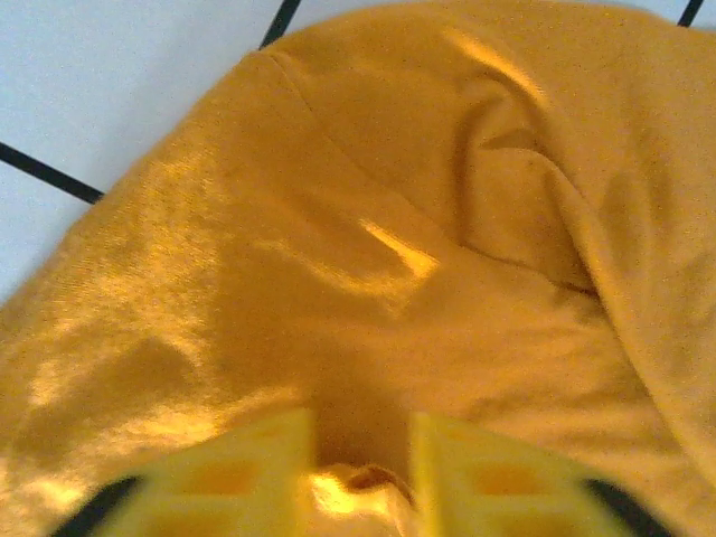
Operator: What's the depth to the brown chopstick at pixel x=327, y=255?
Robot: not in frame
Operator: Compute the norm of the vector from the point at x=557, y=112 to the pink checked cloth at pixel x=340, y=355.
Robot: not in frame
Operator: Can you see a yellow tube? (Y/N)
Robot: N
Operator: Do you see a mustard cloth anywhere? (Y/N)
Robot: Y
